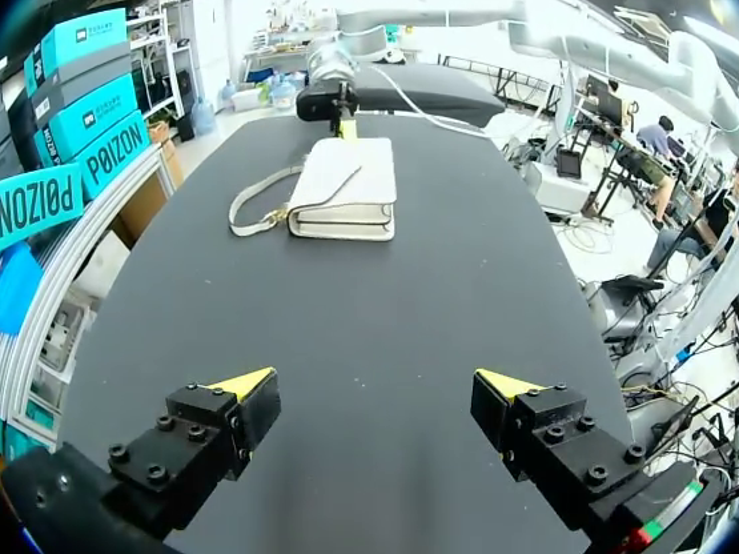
Input: What is the distance between the camera and the point at (460, 412)? [cm] Just the number.
Output: 22.3
Input: need distance the point at (276, 163) to the bag @ (342, 185)
[cm] Just the number.
Output: 24.7
Input: Quick check: how far is the point at (442, 468) from the point at (460, 412)? [cm] Just the number.
Output: 5.4
Input: is the bag @ (342, 185) closer than 70 centimeters to the camera
Output: yes
Input: what depth is the point at (441, 336) at
[cm] Just the number.
Output: 27.4
Input: Which sits in front relative to the camera, the point at (276, 163) or the point at (473, 220)?
Output: point at (473, 220)
Input: distance camera the point at (481, 336)
[cm] Just the number.
Output: 27.4
